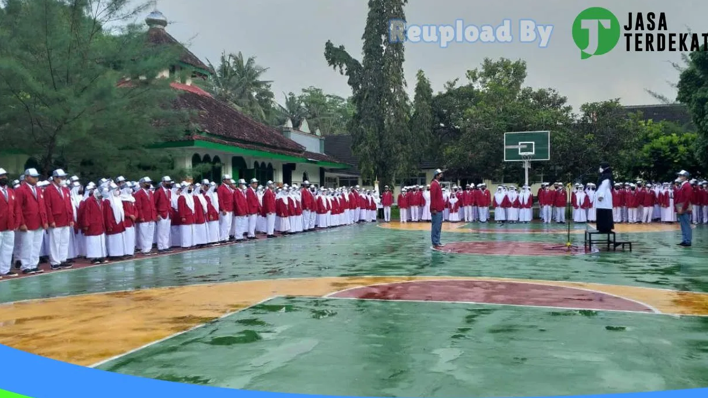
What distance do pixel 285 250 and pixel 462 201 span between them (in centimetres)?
1650

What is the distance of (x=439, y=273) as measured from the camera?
11566 millimetres

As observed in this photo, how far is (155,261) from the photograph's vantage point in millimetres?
14251

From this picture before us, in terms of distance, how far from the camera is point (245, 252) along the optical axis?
16167 mm

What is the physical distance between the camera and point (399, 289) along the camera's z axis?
9.85m

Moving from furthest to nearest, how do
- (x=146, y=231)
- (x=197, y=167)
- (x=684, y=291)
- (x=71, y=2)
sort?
(x=197, y=167) → (x=71, y=2) → (x=146, y=231) → (x=684, y=291)

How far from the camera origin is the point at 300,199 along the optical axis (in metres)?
24.2

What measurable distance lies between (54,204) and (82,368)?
8.05 meters

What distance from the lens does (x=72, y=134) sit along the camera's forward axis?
679 inches

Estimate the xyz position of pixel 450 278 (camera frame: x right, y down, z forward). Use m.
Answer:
(1.62, 1.33, 11.02)

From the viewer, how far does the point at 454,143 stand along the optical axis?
40957mm

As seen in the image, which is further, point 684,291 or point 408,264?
point 408,264

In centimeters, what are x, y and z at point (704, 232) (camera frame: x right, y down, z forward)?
(1164, 110, 2188)

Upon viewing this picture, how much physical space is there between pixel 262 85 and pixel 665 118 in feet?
103

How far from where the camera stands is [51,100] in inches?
677

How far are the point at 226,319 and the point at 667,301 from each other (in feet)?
18.7

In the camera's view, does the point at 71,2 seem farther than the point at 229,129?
No

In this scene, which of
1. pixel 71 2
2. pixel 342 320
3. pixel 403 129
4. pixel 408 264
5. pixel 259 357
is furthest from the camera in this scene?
pixel 403 129

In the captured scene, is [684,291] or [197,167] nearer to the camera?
[684,291]

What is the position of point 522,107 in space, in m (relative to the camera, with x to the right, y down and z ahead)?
(9.20, -4.98, 35.92)

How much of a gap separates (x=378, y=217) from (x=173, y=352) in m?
30.6

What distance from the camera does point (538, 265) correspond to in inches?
497

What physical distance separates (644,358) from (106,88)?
15486 millimetres
